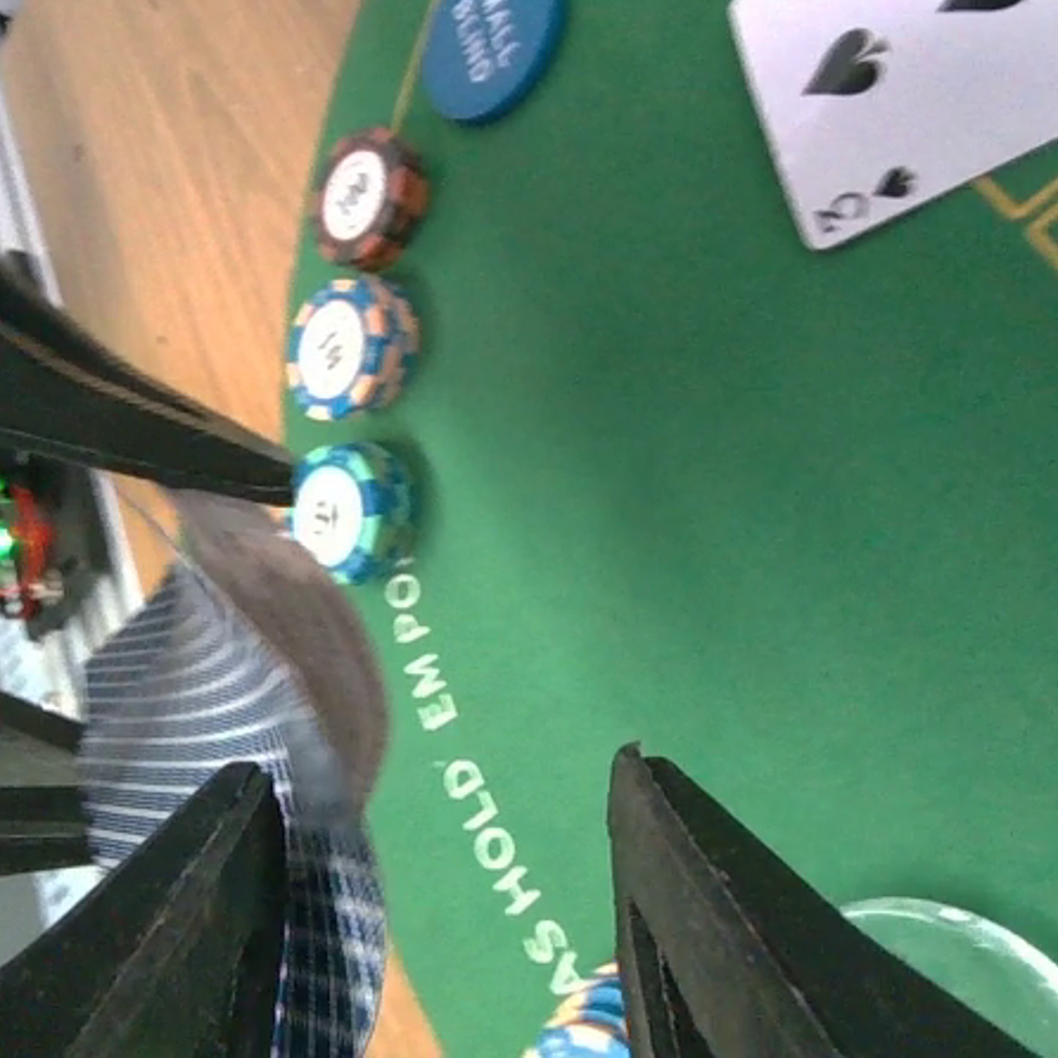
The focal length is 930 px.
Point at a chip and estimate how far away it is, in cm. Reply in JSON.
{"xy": [375, 190], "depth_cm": 26.0}
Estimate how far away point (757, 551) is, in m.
0.187
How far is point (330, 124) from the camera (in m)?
0.301
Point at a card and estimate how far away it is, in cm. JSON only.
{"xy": [919, 51], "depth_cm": 16.8}
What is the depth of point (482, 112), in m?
0.246
